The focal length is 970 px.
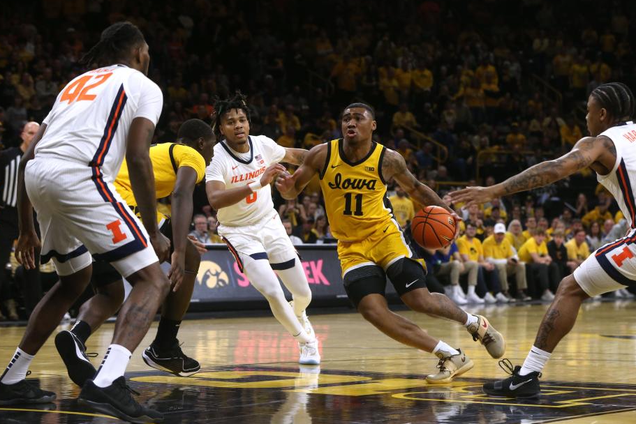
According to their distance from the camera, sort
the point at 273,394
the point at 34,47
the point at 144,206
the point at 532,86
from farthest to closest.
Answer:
the point at 532,86, the point at 34,47, the point at 273,394, the point at 144,206

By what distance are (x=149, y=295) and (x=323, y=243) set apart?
11.3 m

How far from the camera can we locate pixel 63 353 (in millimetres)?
5637

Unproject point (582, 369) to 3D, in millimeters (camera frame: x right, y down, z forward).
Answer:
(2031, 1214, 7439)

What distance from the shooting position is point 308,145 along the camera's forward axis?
20.0m

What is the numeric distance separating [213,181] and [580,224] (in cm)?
1391

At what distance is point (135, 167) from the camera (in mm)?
4975

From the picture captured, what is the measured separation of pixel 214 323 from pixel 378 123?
12.1 meters

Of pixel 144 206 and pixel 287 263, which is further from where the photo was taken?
pixel 287 263

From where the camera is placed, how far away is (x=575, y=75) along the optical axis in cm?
2735

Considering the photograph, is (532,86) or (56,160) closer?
(56,160)

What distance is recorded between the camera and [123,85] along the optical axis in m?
5.08

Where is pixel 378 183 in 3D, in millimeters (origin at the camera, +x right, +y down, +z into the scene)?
(453, -214, 7321)

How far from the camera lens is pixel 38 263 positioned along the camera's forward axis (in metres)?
11.5

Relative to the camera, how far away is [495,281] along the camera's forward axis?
18442 mm

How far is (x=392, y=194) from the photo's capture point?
60.9ft

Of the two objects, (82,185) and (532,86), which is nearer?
(82,185)

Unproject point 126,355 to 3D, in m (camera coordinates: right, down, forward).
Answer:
(-0.96, 0.72, 4.88)

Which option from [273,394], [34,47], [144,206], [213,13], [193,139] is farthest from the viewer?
[213,13]

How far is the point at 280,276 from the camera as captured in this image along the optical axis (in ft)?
28.7

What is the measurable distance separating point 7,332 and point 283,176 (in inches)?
203

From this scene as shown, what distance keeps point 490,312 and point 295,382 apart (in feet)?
29.6

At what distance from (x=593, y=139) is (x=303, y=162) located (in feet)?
7.95
